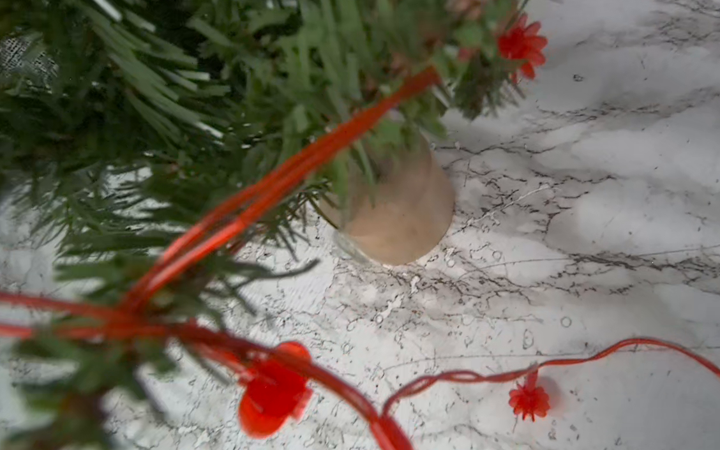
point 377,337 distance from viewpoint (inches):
10.7
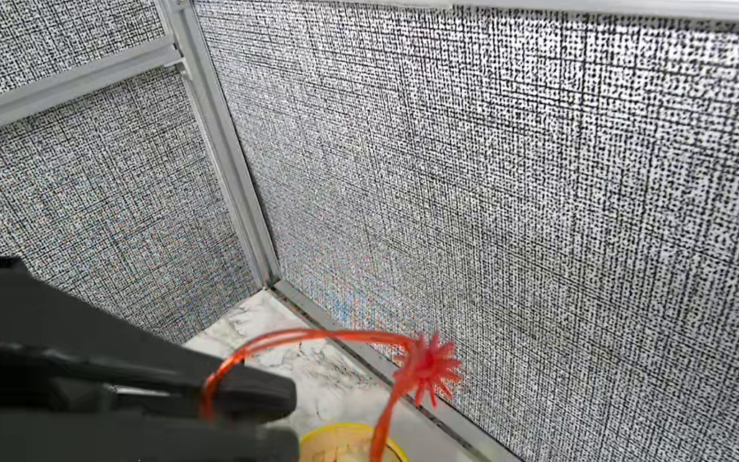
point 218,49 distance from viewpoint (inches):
25.8
